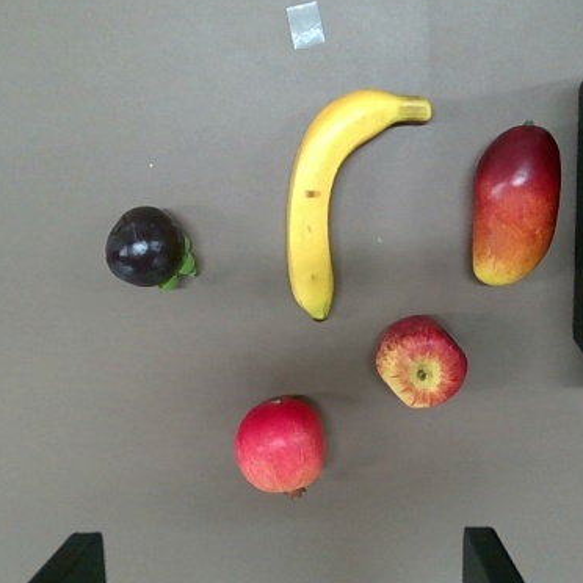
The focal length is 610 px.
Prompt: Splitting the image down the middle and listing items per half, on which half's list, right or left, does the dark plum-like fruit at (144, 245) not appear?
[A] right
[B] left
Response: A

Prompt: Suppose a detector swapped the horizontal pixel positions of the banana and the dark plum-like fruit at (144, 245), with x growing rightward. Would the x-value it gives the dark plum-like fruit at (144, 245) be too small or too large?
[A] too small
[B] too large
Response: B

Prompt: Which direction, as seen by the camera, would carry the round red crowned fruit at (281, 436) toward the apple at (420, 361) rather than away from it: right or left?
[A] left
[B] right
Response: B

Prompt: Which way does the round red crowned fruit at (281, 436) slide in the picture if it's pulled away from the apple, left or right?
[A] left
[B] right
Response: A

